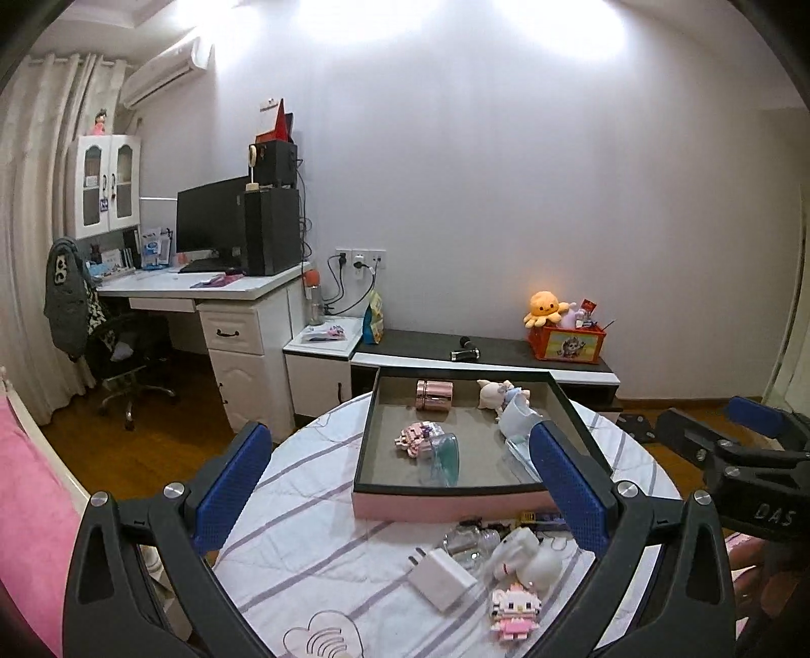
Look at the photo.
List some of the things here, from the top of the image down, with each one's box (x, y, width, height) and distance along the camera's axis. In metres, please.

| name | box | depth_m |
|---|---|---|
| black computer monitor | [176, 176, 74, 96] | 1.331 |
| white power adapter | [352, 251, 14, 29] | 1.469 |
| orange octopus plush | [523, 291, 47, 37] | 1.255 |
| red storage box | [528, 323, 78, 40] | 1.264 |
| pink and black box | [352, 367, 259, 156] | 0.269 |
| pink metallic cylinder | [415, 380, 38, 32] | 0.445 |
| white plush toy | [477, 380, 53, 38] | 0.439 |
| white cup | [498, 393, 45, 44] | 0.379 |
| pink toy block figure | [395, 421, 49, 38] | 0.375 |
| clear plastic bottle | [443, 526, 58, 46] | 0.243 |
| white plush toy | [490, 527, 72, 71] | 0.198 |
| white power adapter | [409, 548, 68, 63] | 0.204 |

